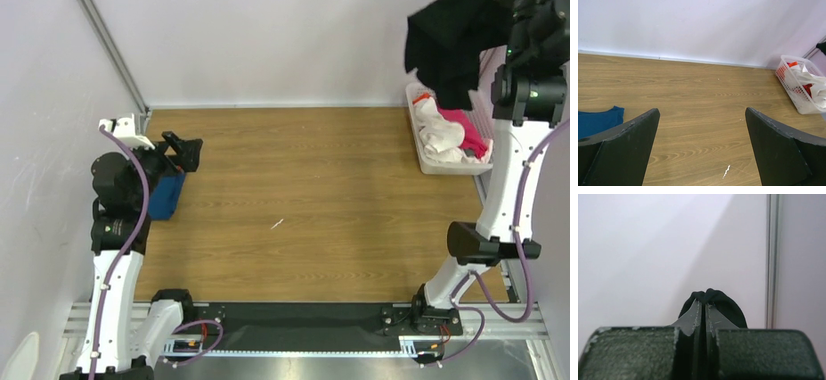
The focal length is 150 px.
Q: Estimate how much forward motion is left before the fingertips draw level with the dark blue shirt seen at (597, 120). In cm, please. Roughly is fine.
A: 12 cm.
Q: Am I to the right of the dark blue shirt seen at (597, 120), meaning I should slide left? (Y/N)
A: Y
